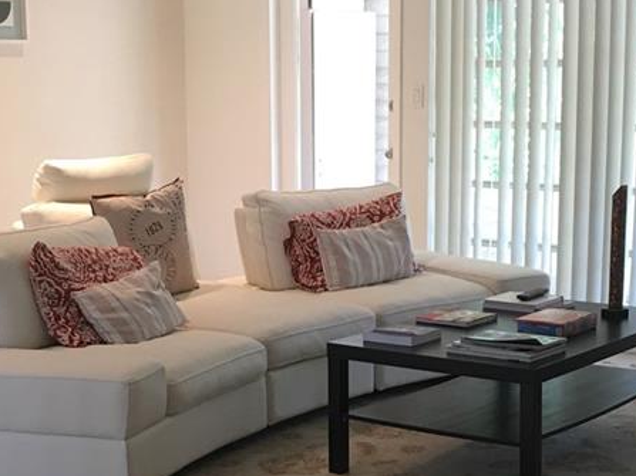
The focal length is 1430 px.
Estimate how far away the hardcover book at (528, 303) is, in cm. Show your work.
Edge pixels: (483, 304), (562, 304)
True size ≈ 29.6 cm
Size in pixels = 562 − 483 = 79 px
Distance = focal length × true size / size in pixels = 1430 × 29.6 / 79 = 535.8 cm
